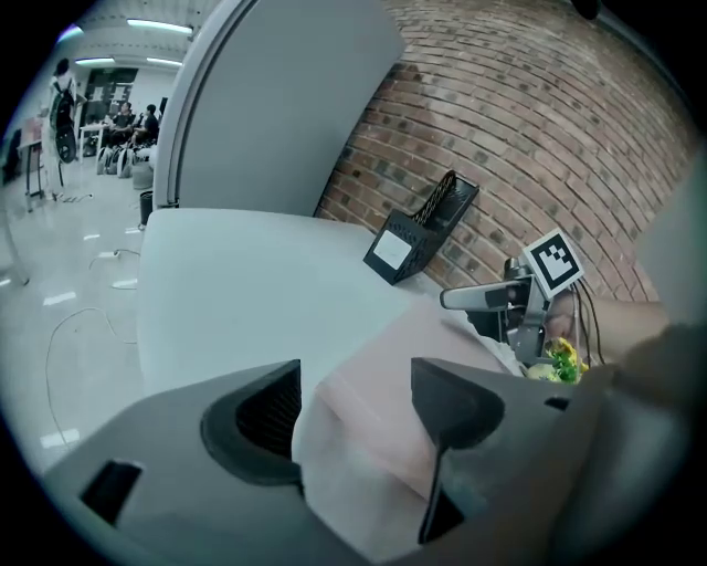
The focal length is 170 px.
Operator: Check: the holder at <420, 233> nearer than 20 cm to camera? Yes or no?
Robot: no
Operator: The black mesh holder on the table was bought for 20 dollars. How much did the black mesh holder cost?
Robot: 20 dollars.
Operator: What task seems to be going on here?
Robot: Someone seems to be wrapping a bunch of flowers in pink and white paper using hand-held grippers.
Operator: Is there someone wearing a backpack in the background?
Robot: Yes, on the left.
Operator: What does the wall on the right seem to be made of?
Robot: Brick, or a brick-look covering.
